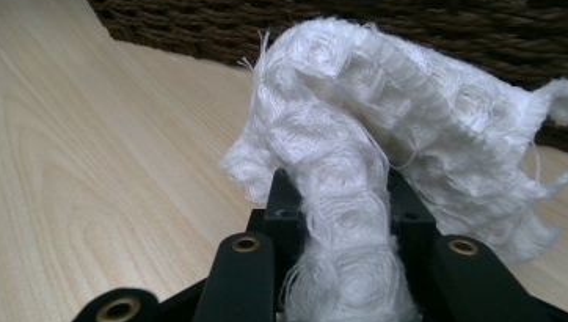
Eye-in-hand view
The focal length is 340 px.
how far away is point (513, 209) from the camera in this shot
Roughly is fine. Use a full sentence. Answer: From where the picture was taken, point (513, 209) is about 9 centimetres away.
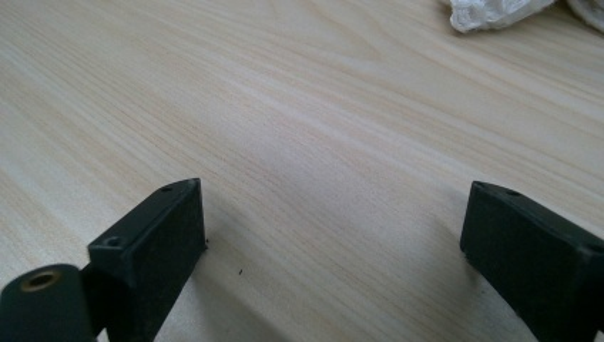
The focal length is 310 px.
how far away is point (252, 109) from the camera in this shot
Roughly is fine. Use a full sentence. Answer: From where the picture was taken, point (252, 109) is about 13 centimetres away.
